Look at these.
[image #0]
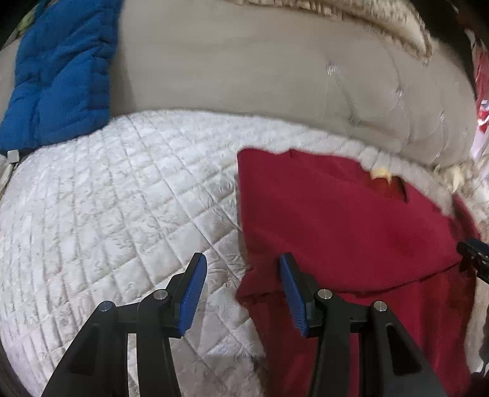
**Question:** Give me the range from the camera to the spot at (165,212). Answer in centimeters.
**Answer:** Approximately 18.0 cm

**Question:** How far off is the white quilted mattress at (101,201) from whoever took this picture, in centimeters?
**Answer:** Approximately 17.8 cm

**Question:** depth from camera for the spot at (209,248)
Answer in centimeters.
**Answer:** Approximately 16.1 cm

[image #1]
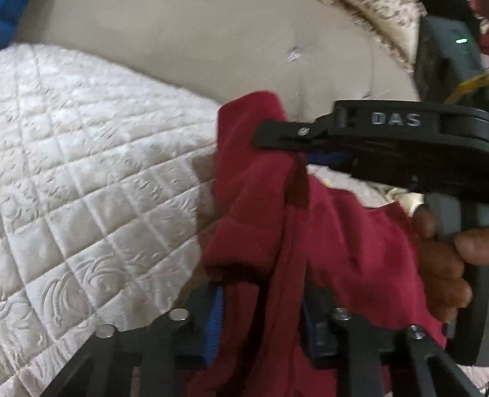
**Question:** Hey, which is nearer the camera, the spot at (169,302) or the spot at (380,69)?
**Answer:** The spot at (169,302)

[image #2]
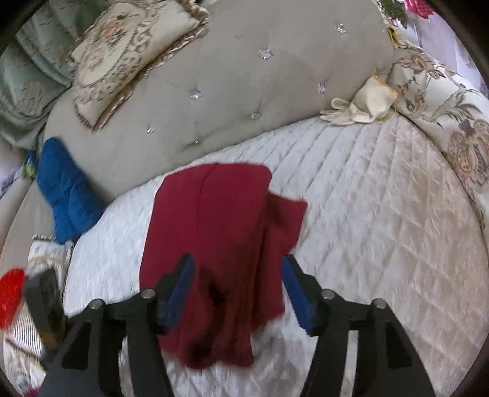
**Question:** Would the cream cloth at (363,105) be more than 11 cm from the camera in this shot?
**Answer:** Yep

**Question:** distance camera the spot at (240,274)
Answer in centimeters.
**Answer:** Approximately 16.7 cm

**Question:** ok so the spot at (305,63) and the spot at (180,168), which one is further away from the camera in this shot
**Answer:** The spot at (180,168)

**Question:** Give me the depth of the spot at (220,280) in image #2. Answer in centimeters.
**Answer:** Approximately 16.6 cm

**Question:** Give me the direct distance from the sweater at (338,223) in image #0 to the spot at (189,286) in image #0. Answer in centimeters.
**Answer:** Approximately 13.2 cm

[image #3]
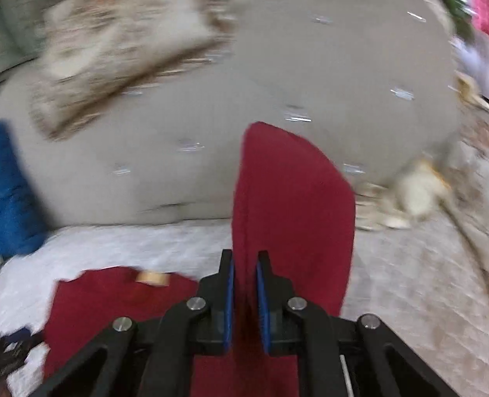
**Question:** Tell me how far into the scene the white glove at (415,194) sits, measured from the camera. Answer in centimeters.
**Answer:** Approximately 28.2 cm

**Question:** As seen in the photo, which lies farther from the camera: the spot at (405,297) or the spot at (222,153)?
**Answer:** The spot at (222,153)

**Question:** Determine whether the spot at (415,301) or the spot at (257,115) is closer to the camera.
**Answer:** The spot at (415,301)

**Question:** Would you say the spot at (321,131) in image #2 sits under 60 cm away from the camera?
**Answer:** Yep

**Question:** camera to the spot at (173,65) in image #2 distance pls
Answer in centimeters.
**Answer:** Approximately 28.3 cm

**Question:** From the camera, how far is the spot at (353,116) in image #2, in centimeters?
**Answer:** Approximately 26.1 cm

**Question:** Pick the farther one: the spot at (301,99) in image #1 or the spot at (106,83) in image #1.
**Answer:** The spot at (301,99) in image #1

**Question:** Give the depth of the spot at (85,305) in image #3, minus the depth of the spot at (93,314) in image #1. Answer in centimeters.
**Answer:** 19.1 cm

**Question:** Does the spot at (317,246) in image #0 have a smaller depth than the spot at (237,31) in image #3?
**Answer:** Yep

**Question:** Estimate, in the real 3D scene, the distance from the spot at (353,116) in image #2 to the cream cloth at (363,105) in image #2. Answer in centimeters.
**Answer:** Approximately 4.0 cm

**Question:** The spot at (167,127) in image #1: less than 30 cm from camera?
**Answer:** Yep

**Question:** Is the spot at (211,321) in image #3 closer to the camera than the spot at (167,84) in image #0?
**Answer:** Yep

